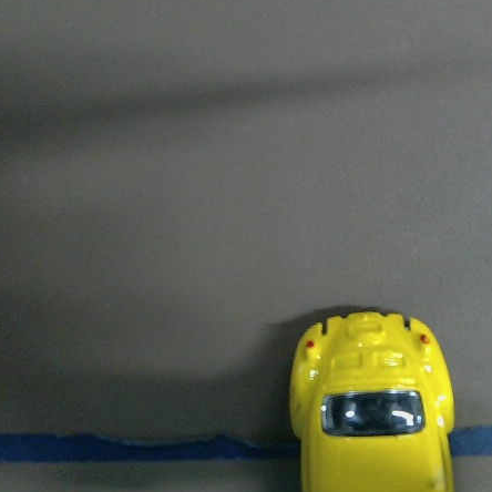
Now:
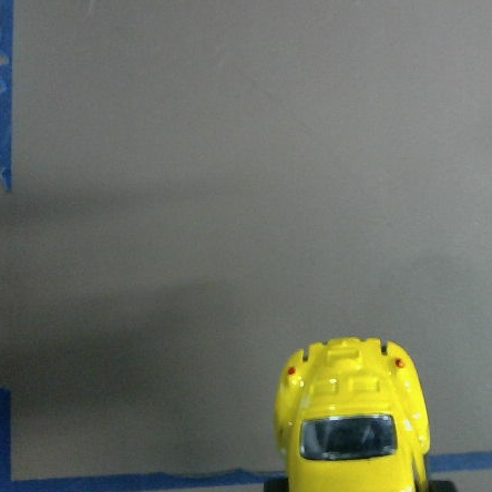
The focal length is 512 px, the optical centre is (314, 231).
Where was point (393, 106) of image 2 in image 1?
out of view
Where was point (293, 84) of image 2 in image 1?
out of view
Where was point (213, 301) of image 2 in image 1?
[176, 157]
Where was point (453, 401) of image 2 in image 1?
out of view
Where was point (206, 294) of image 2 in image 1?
[163, 141]
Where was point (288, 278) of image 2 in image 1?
[325, 116]
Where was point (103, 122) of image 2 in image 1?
out of view
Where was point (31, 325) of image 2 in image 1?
out of view
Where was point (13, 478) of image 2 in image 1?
out of view
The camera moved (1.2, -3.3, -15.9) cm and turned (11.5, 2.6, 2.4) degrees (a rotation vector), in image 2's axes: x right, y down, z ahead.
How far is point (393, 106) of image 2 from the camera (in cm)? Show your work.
In image 1: out of view, so can't triangulate
Depth: about 33.9 cm
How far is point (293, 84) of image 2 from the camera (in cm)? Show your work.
In image 1: out of view, so can't triangulate
Depth: about 34.4 cm
